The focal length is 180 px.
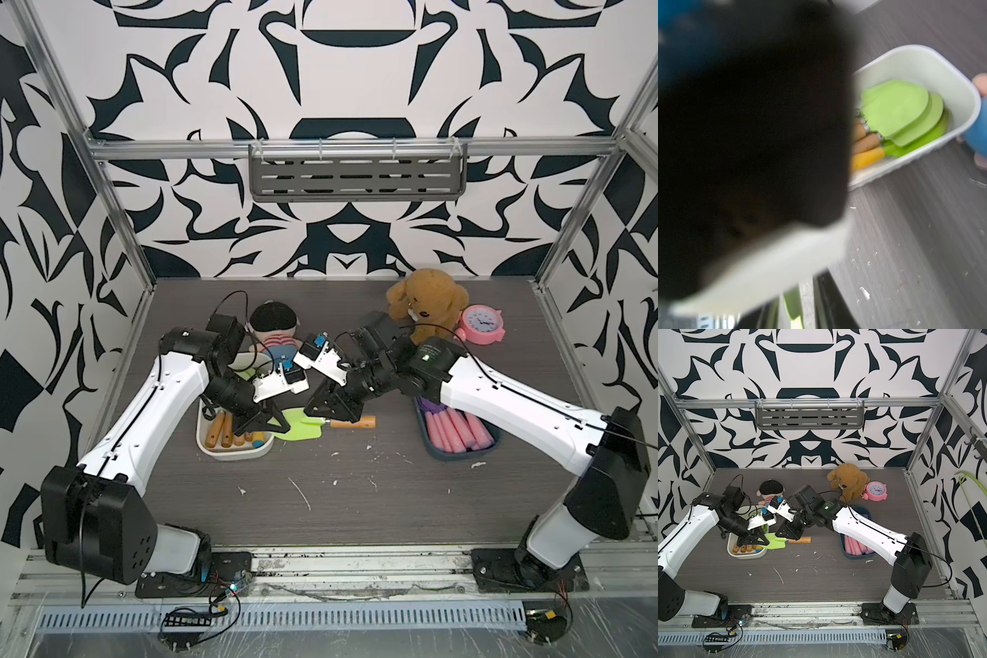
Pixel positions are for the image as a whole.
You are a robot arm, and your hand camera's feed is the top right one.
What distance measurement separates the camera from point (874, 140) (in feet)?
1.018

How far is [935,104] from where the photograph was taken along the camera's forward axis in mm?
301

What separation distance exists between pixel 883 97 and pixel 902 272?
0.254 m

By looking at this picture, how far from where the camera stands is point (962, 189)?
0.929 feet

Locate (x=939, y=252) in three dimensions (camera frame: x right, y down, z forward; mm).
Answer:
(152, 110, 264)

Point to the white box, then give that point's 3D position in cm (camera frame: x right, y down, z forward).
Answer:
[917, 56], at (14.9, -16.1, 31.7)

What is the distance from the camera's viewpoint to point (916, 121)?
11.60 inches

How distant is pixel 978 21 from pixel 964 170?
0.270 meters

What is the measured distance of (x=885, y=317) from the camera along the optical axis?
0.833 feet

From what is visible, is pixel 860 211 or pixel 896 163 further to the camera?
pixel 860 211

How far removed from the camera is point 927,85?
0.319 m

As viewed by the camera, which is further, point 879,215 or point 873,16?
point 873,16

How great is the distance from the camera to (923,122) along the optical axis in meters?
0.296

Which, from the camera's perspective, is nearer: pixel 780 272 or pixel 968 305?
pixel 780 272

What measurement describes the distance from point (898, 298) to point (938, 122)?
23.5cm

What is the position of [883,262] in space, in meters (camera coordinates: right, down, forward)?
(0.085, 0.131, 0.276)

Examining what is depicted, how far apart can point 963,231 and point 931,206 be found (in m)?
0.043

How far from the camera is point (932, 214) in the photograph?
28.1 centimetres
